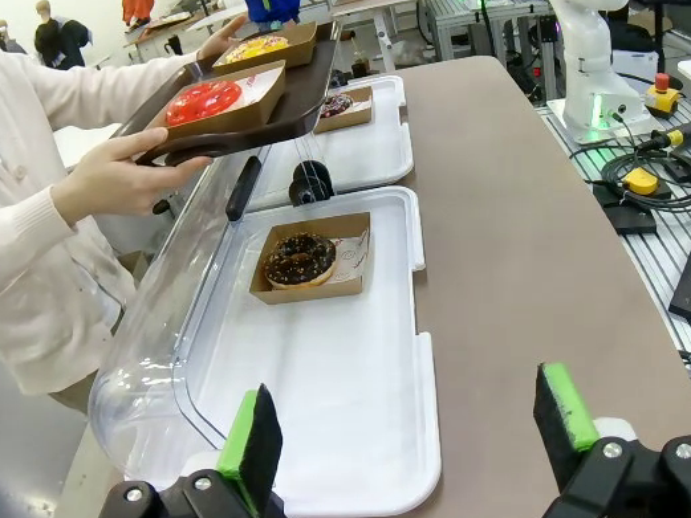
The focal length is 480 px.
extra depth of the point at (540, 9) over the point at (492, 225): 146.2 cm
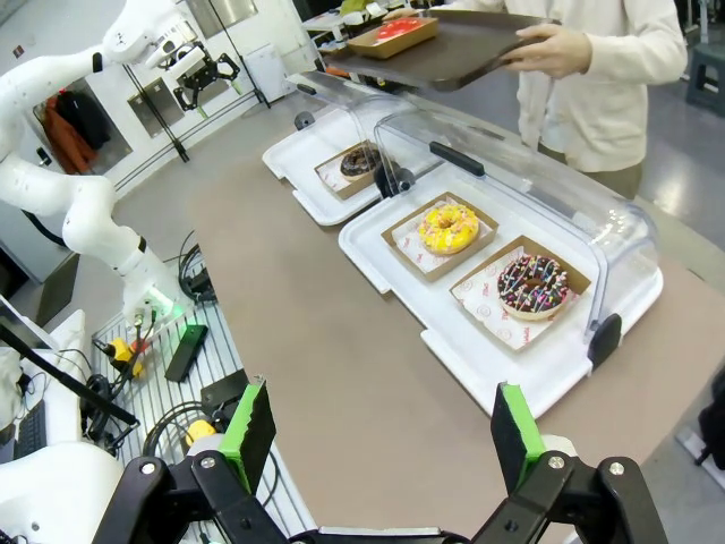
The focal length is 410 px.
extra depth of the point at (148, 84) over the point at (615, 349): 289.3 cm
